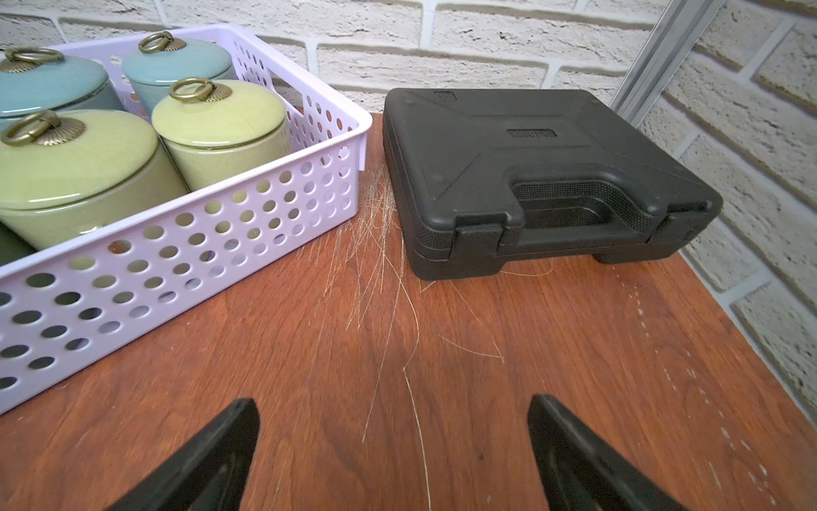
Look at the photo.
Question: Should an alarm that triggers when the yellow-green canister at pixel x=219, y=121 is left of the gripper in the camera view stay silent?
Answer: No.

Question: For 'the gripper does not have the yellow-green canister at pixel x=219, y=121 on its ___ side' to be inaccurate in the camera view, which word goes in the blank, right or left?
Answer: Left.

